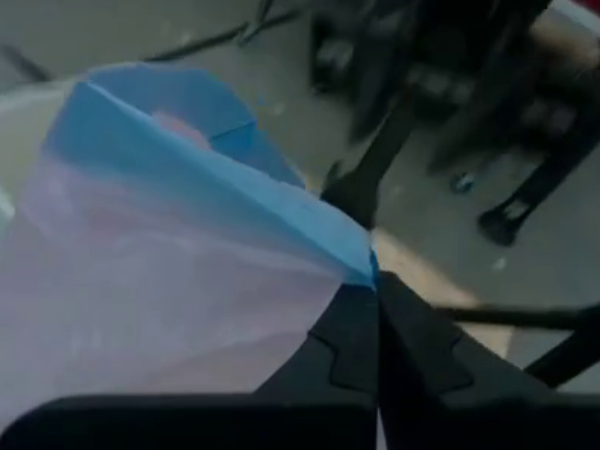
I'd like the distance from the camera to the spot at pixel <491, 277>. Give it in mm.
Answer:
2372 millimetres
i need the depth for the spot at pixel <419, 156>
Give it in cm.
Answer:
287.7 centimetres
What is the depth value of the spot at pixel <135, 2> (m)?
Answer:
2.903 metres
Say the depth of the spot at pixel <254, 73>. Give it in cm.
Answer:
288.4 centimetres
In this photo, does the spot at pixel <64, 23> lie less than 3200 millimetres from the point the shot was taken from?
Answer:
yes
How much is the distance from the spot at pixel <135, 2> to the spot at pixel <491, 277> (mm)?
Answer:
2539 millimetres
